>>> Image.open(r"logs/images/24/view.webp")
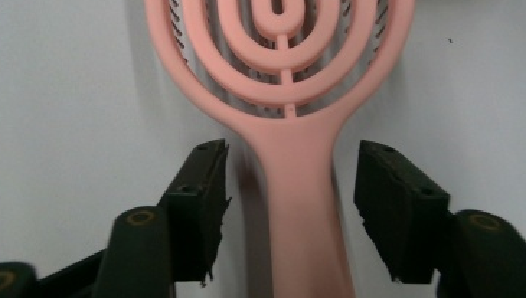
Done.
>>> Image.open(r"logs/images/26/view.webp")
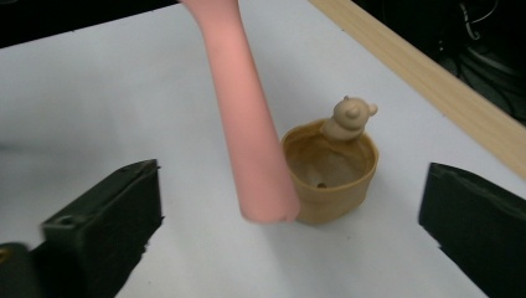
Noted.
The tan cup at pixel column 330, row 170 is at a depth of 25.6 centimeters.
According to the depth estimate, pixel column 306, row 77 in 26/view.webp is 36.4 centimeters from the camera.
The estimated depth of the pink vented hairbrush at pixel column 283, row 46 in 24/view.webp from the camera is 9.1 centimeters.
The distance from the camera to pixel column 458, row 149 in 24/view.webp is 12.5 centimeters.
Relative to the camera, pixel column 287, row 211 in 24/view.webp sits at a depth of 8.4 centimeters.
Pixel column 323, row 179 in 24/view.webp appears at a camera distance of 8.4 centimeters.
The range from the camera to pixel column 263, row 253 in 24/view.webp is 11.5 centimeters.
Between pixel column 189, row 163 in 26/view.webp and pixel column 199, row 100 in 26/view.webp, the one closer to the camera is pixel column 189, row 163 in 26/view.webp.
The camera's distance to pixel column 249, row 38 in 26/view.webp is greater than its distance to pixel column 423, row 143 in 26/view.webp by 11.1 centimeters.
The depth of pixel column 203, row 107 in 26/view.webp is 33.9 centimeters.
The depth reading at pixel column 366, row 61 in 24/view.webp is 11.8 centimeters.
